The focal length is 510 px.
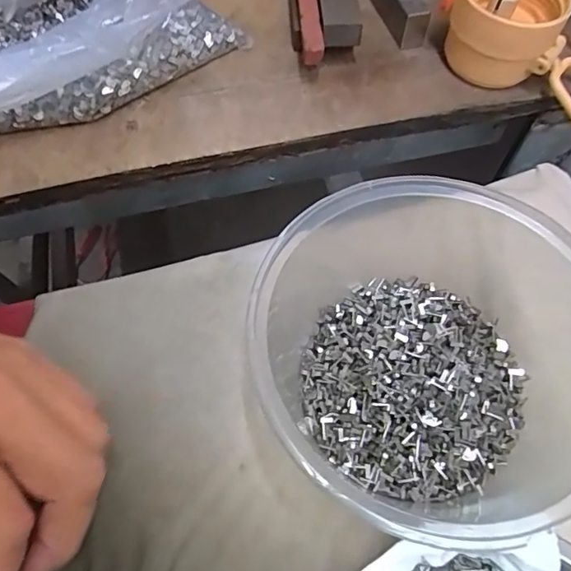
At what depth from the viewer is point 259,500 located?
222mm

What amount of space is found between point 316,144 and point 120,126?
4.56 inches

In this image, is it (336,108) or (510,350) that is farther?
(336,108)

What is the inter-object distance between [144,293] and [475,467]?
188mm

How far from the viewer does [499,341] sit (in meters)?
0.24

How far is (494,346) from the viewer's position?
0.798ft

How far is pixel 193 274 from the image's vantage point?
0.943 feet

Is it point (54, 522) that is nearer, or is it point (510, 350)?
point (54, 522)

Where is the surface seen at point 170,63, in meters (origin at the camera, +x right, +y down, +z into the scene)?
(-0.069, -0.134, 0.302)

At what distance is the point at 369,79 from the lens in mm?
310

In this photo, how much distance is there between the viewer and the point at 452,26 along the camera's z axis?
30.2 cm

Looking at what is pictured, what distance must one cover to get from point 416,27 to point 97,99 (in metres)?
0.21

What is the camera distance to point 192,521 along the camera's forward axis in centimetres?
21.6

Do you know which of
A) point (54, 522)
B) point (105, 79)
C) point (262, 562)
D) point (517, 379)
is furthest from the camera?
point (105, 79)

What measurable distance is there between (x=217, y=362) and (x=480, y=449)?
128mm

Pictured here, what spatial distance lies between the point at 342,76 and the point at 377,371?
0.19 metres

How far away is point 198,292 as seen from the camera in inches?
10.97

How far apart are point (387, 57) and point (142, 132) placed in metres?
0.16

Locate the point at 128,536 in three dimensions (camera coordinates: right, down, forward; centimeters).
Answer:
(-6.4, 10.3, 21.5)

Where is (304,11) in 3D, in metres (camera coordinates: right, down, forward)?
(0.012, -0.168, 0.302)

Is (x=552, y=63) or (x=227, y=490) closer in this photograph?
(x=227, y=490)

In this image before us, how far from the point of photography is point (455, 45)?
0.30 m

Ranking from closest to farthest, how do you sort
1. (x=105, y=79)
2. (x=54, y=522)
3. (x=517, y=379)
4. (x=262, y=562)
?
(x=54, y=522) < (x=262, y=562) < (x=517, y=379) < (x=105, y=79)
